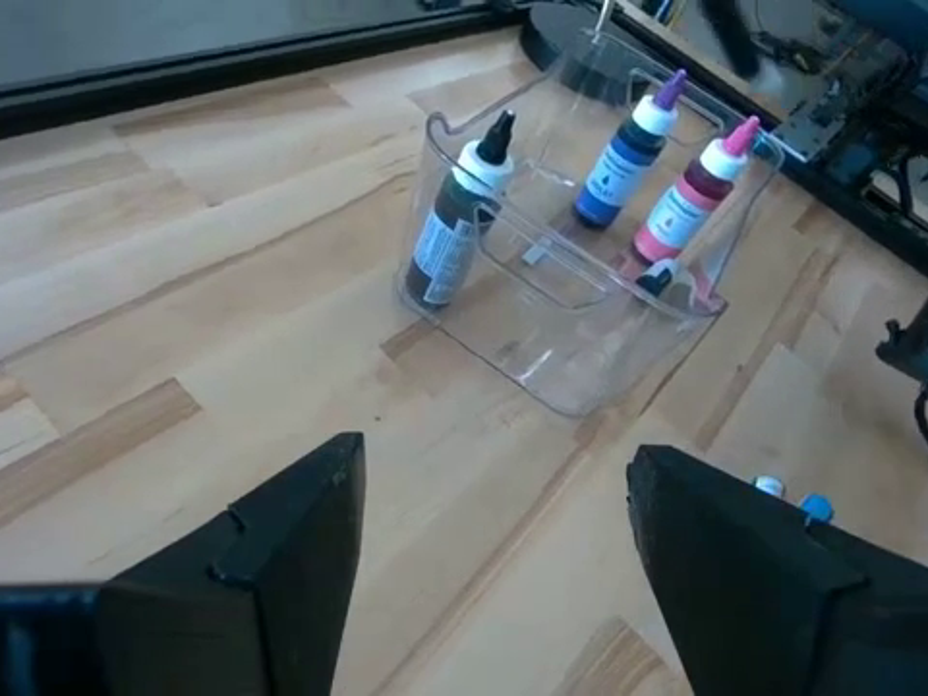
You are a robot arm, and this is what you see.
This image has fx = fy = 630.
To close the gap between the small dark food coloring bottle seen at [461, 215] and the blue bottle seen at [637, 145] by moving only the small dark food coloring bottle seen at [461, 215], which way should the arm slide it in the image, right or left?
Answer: Right
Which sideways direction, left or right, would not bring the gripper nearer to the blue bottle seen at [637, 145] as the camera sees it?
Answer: Left
